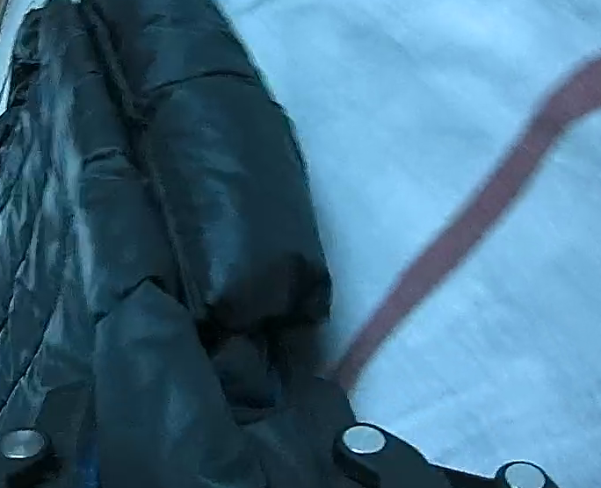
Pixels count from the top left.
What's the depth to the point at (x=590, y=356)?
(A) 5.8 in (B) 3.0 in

B

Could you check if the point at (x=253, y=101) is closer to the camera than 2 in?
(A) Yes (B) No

B

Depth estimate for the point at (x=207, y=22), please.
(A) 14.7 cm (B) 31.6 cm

A

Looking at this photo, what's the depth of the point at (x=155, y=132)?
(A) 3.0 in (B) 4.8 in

B

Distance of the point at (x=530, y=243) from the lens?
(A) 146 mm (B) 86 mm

B

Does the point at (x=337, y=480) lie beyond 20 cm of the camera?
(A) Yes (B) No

B

